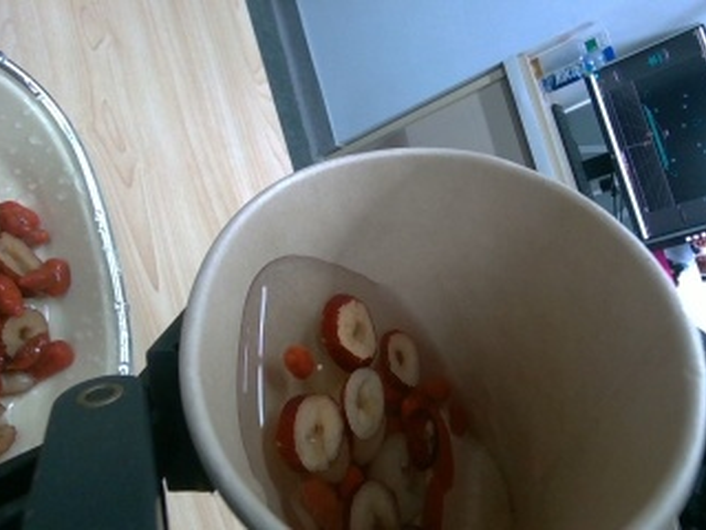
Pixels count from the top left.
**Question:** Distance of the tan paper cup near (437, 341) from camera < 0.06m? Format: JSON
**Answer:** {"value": false}

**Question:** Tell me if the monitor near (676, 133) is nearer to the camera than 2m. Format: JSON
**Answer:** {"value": true}

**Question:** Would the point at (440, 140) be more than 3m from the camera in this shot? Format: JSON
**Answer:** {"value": false}

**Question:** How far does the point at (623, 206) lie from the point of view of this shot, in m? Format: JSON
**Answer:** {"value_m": 1.61}

